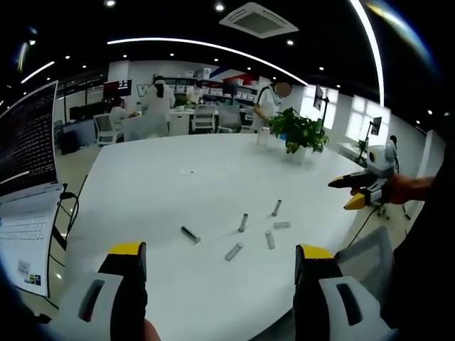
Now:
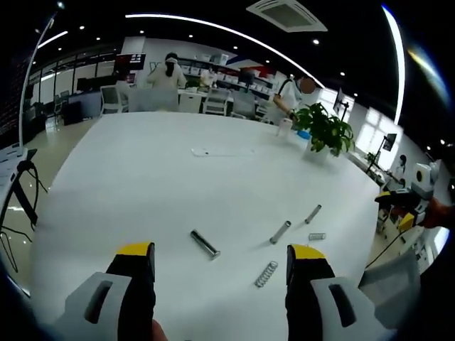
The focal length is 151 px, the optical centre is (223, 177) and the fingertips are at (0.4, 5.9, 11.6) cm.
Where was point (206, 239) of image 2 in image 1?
[191, 231]
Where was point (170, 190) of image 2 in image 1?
[165, 203]
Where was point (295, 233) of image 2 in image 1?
[261, 224]
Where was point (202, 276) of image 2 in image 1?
[187, 256]
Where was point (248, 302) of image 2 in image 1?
[220, 270]
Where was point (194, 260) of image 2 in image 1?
[182, 246]
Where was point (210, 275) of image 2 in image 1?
[193, 255]
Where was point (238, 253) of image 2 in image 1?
[213, 239]
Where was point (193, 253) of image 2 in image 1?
[181, 241]
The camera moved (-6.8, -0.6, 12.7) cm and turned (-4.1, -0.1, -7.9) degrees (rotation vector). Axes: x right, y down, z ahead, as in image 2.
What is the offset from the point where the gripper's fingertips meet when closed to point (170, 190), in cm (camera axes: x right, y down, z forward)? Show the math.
In image 1: (165, 203)
Lens distortion: small
Corrected for the turn = (165, 203) rotated by (4.1, 0.1, 7.9) degrees = (163, 184)
Parallax in x = 163 - 170 = -7 px, too small to triangulate
Depth ≈ 31.3 cm
Right of the camera ≈ -11.7 cm
Down from the camera ≈ 3.0 cm
Offset = (right, down, depth) - fingertips = (-11.7, 3.0, 31.3) - (0.4, 5.9, 11.6) = (-12.1, -2.9, 19.7) cm
Between the fingers? no
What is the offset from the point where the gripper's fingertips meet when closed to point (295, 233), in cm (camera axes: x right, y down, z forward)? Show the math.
In image 1: (261, 224)
Lens distortion: too large to triangulate
Depth ≈ 29.1 cm
Right of the camera ≈ 15.9 cm
Down from the camera ≈ 12.5 cm
Offset = (right, down, depth) - fingertips = (15.9, 12.5, 29.1) - (0.4, 5.9, 11.6) = (15.5, 6.6, 17.5) cm
Between the fingers? no
